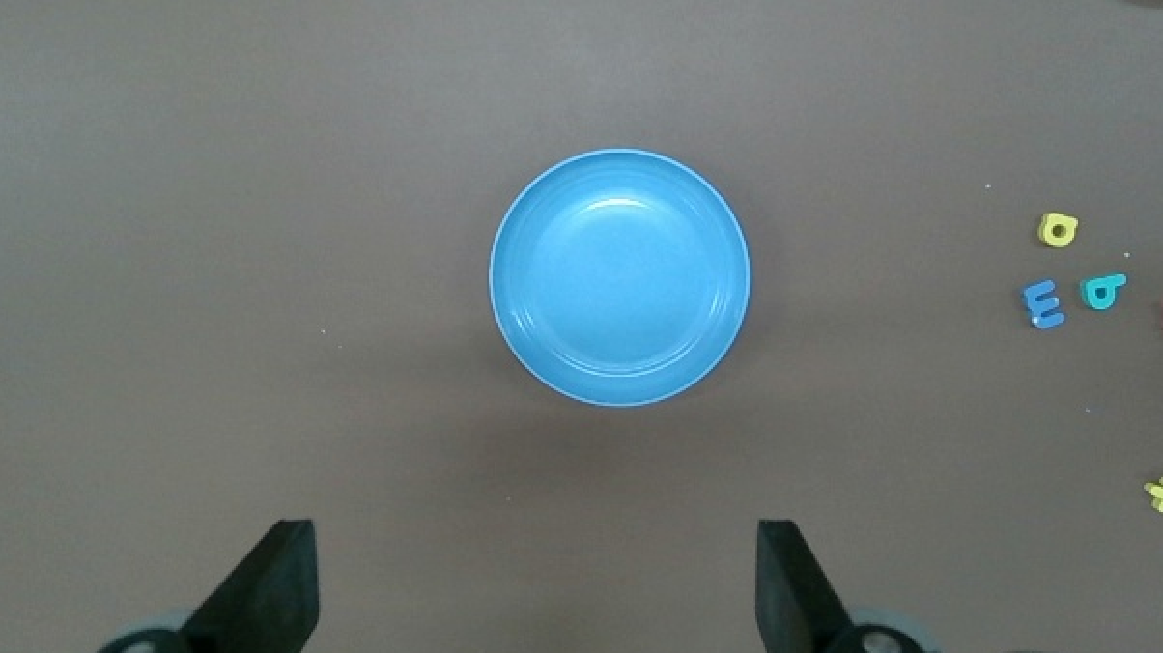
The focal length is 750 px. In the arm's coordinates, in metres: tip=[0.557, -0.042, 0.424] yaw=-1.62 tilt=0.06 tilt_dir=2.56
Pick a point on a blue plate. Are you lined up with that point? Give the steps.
Blue plate: at (621, 277)
Where the gripper would land: (589, 258)
Gap right in the picture: about 0.025 m
Gap up in the picture: about -0.015 m
Picture right, in the arm's axes = (cos(yaw), sin(yaw)) = (cos(-1.62), sin(-1.62)) = (-0.049, -0.999)
Picture up, in the arm's axes = (-sin(yaw), cos(yaw)) = (0.999, -0.049)
Move = gap right * picture right + gap up * picture up = 0.025 * (-0.049, -0.999) + (-0.015) * (0.999, -0.049) = (-0.016, -0.024) m
New position = tip + move = (0.557, -0.042) + (-0.016, -0.024) = (0.541, -0.066) m
Length of the move = sqrt((-0.016)^2 + (-0.024)^2) = 0.029 m
Lined up (within 0.02 m)? 0.029 >= 0.02, so no
